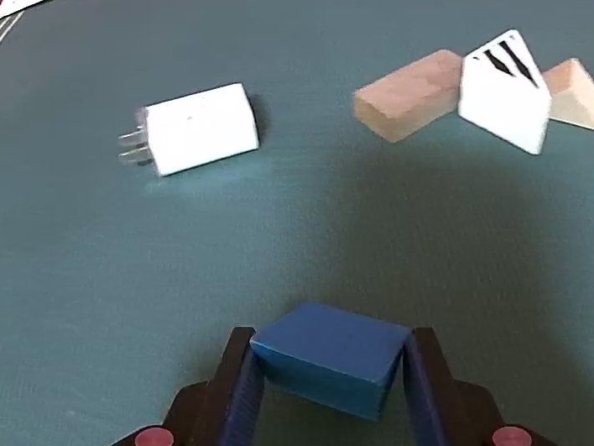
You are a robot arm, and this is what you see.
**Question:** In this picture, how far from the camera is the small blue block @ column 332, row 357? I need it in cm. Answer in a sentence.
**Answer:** The estimated depth of the small blue block @ column 332, row 357 from the camera is 10.8 centimetres.

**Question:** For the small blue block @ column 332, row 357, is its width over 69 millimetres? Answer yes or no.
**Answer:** no

